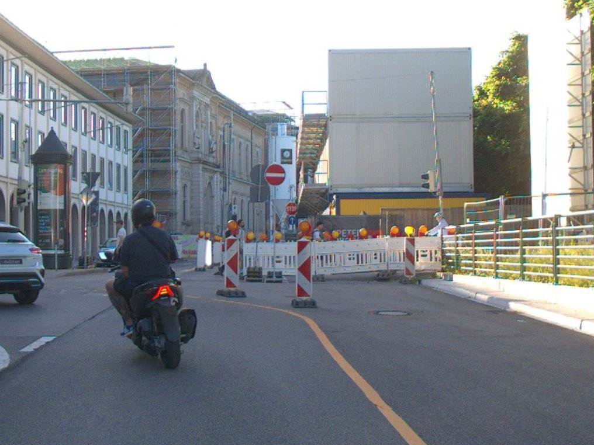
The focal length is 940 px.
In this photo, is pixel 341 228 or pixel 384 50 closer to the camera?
pixel 341 228

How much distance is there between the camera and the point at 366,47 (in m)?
40.0

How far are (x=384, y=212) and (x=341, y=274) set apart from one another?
4.63m

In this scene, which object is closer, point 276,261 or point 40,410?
point 40,410

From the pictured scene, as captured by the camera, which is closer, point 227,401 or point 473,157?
point 227,401

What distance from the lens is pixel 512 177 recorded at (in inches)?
1799

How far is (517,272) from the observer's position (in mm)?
20607

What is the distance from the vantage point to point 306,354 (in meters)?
10.8

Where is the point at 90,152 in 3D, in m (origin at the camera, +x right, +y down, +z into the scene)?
(-14.82, -4.78, 67.28)

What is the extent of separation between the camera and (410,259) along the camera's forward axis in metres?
26.9

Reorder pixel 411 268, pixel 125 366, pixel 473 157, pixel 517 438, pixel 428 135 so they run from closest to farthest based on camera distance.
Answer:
1. pixel 517 438
2. pixel 125 366
3. pixel 411 268
4. pixel 428 135
5. pixel 473 157

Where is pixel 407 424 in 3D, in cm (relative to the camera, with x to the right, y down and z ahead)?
(82, 144, 709)

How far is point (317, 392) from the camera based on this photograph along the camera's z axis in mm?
8445

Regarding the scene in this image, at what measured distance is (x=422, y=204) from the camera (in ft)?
122

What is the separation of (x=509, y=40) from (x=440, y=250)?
22408 mm

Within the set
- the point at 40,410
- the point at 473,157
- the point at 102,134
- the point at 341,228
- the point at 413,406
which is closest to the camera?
the point at 40,410

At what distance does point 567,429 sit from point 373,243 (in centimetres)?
2102

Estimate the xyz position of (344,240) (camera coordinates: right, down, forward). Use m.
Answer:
(1.38, 0.50, 28.11)

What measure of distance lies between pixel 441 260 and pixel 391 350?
16.8 meters

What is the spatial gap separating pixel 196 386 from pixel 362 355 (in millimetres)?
2730

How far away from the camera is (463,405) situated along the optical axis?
7.88 m

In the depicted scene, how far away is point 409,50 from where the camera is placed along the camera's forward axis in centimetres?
4014

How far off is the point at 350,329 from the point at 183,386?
17.2 ft
